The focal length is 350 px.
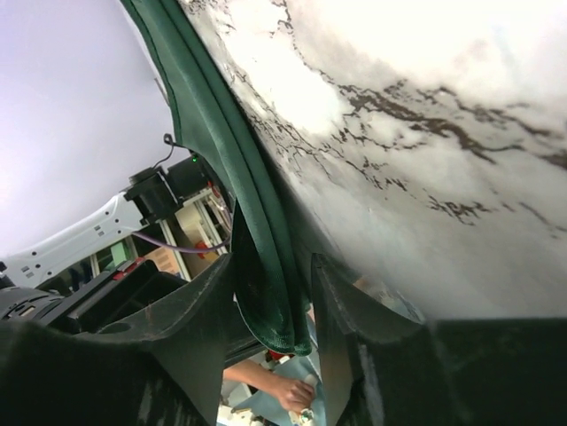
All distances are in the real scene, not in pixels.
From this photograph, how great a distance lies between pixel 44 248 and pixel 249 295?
453mm

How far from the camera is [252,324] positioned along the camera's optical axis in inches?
6.46

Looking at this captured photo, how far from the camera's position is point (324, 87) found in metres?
0.075

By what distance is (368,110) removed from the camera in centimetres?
6.4

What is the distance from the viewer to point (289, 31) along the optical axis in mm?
76

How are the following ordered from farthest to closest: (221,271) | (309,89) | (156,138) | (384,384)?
(156,138)
(221,271)
(309,89)
(384,384)

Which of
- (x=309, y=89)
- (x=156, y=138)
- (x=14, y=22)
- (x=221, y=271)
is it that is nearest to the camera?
(x=309, y=89)

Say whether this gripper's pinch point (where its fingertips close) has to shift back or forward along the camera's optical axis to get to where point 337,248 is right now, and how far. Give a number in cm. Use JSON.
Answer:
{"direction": "back", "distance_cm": 1.9}

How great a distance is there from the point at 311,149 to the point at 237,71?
1.98 inches

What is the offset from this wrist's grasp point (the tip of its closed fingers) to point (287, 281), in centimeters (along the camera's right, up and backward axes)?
(0.7, -1.1, -1.0)

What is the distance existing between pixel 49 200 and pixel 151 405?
0.927 metres

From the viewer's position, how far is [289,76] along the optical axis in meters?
0.089

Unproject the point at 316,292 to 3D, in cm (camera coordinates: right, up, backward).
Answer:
(1.1, -2.8, -12.6)

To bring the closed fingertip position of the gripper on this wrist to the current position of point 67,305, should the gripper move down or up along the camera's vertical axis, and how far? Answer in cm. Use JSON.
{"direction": "down", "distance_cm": 2.7}

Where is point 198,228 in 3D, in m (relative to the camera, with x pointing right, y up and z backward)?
(-0.684, -0.106, -2.708)

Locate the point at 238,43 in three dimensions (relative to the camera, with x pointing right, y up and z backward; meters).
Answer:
(-0.015, 0.055, -0.112)

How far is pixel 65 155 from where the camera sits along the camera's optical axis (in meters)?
0.774

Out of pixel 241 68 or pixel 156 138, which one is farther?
pixel 156 138

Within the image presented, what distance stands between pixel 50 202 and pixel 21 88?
27.6 cm

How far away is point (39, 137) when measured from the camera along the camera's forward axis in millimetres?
725

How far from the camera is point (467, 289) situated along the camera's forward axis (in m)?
0.065

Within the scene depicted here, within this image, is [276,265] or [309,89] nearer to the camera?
[309,89]

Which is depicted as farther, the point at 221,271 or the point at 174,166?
the point at 174,166

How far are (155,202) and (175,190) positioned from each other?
0.042 meters

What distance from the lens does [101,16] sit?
644 millimetres

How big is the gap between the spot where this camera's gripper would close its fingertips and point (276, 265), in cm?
0.6

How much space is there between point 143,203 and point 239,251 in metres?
0.450
